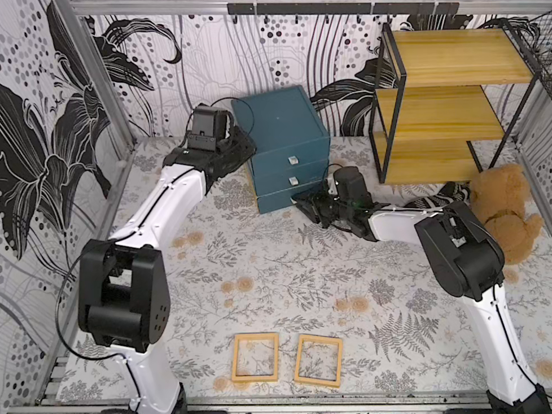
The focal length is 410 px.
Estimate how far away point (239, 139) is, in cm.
82.0
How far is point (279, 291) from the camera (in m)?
0.93
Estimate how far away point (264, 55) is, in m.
1.06
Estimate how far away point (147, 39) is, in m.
1.02
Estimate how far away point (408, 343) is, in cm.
85.7
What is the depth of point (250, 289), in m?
0.94
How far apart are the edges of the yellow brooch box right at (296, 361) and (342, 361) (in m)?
0.09
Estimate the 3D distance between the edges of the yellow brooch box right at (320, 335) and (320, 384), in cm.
9.1
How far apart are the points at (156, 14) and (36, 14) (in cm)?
24.4
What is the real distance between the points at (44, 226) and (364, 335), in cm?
72.1
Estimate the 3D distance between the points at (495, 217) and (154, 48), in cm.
92.7
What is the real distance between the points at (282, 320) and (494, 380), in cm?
41.9
